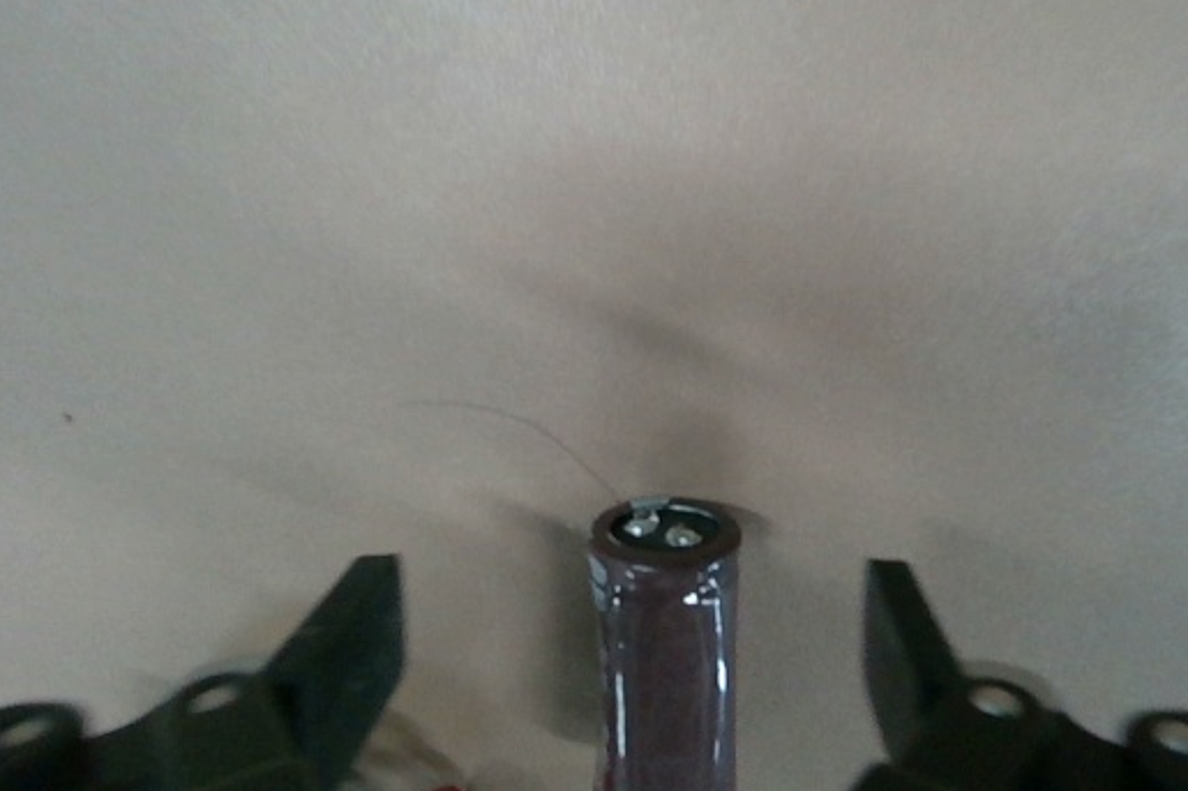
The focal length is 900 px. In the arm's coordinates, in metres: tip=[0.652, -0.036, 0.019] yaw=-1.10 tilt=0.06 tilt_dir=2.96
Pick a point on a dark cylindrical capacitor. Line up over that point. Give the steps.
Dark cylindrical capacitor: at (665, 658)
Spot straight below the gripper: (632, 611)
Error right in the image ≈ 0.006 m
Error up in the image ≈ -0.011 m
Image right, in the arm's axes = (cos(yaw), sin(yaw)) = (cos(-1.10), sin(-1.10)) = (0.454, -0.891)
Image up, in the arm's axes = (-sin(yaw), cos(yaw)) = (0.891, 0.454)
Move = error right × image right + error up × image up = 0.006 × (0.454, -0.891) + (-0.011) × (0.891, 0.454) = (-0.007, -0.010) m
Goal = tip + move = (0.652, -0.036) + (-0.007, -0.010) = (0.645, -0.046) m
Length of the move = √((-0.007)² + (-0.010)²) = 0.012 m
Lined up before the move (within 0.02 m)? 0.012 < 0.02, so yes
